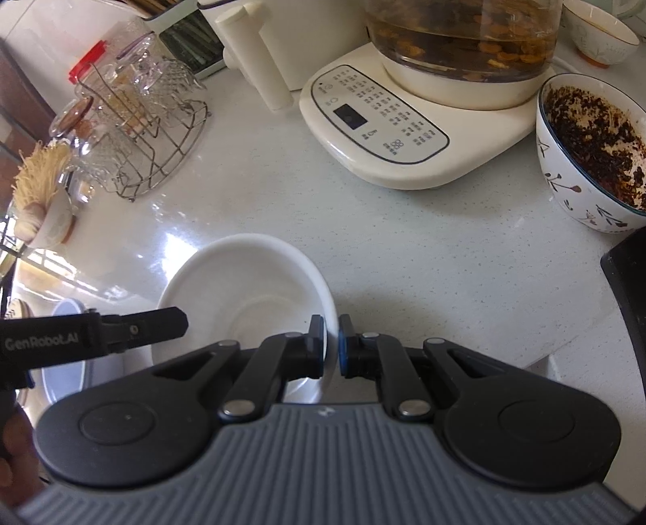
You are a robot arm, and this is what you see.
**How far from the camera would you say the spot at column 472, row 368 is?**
7.3 cm

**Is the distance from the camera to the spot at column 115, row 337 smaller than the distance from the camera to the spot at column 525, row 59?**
yes

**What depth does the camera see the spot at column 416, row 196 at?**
20.7 cm

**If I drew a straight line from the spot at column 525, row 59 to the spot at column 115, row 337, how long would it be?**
27.7 cm

